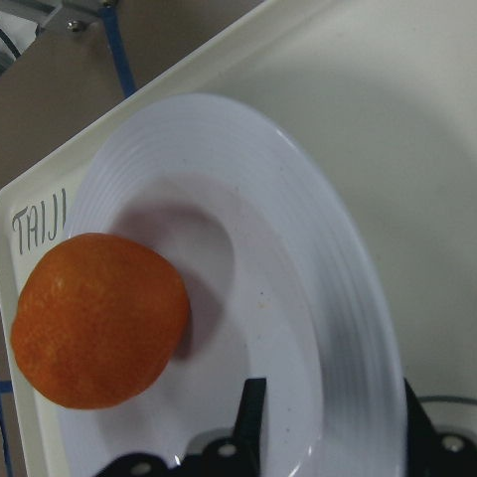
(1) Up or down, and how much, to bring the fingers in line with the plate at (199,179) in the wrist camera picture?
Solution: Up by 7.8cm
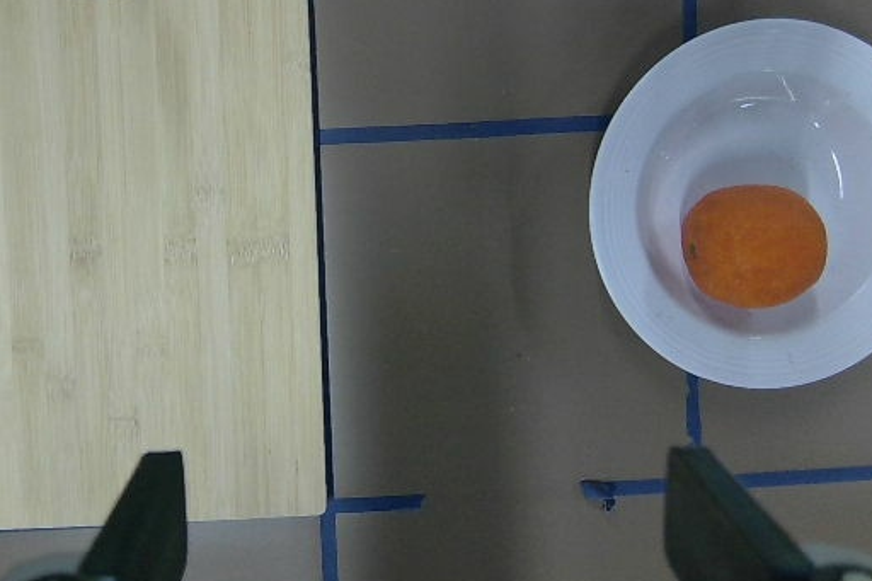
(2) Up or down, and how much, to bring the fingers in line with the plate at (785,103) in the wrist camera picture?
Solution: Up by 7.2cm
